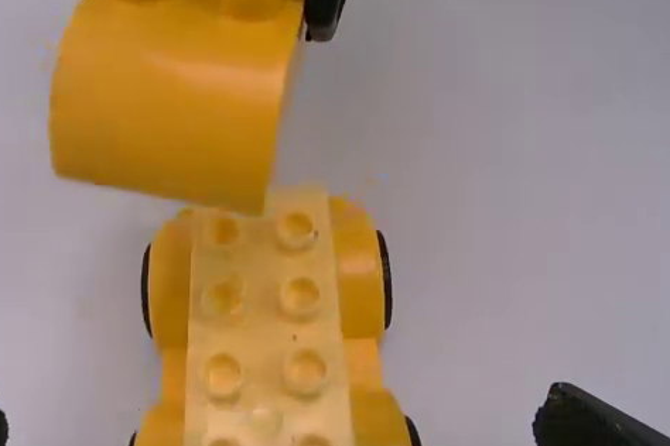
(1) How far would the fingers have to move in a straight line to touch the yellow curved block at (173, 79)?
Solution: ~58 millimeters
